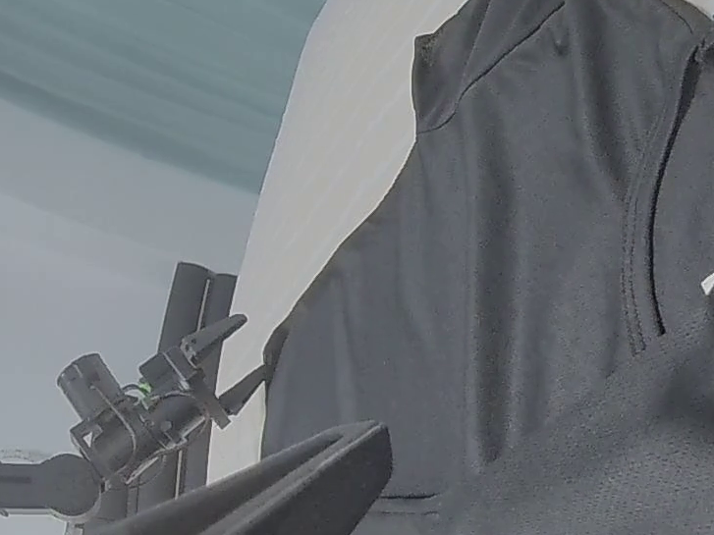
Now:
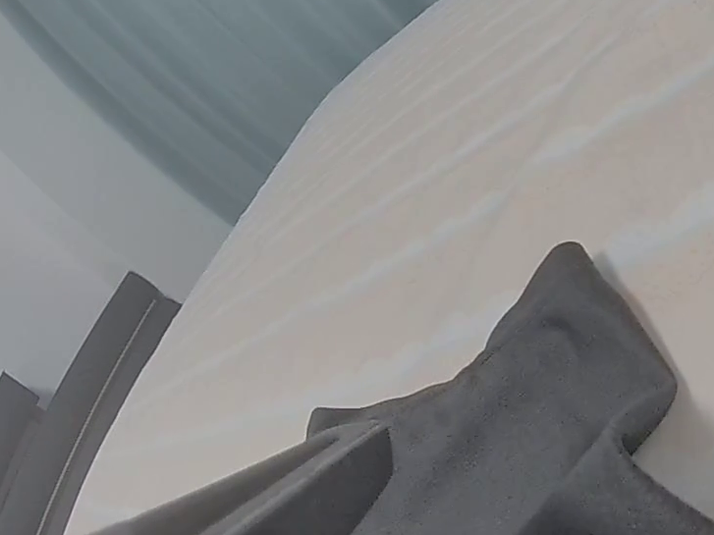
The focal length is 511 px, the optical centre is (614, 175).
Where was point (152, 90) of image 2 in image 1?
[147, 97]
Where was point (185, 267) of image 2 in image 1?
[222, 241]
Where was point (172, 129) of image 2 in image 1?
[175, 125]
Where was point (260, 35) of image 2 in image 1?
[231, 9]
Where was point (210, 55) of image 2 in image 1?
[191, 44]
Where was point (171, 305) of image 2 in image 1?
[225, 275]
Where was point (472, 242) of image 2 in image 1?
out of view
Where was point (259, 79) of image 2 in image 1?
[241, 48]
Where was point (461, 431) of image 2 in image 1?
out of view
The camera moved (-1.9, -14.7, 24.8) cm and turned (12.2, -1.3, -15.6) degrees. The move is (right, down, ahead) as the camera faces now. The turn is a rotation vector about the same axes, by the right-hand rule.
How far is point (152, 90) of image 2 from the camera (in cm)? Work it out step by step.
In image 1: (147, 97)
Lens distortion: too large to triangulate
Depth by eye ≈ 153.8 cm
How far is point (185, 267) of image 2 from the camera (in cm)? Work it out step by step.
In image 1: (222, 241)
Lens distortion: too large to triangulate
Depth by eye ≈ 171.4 cm
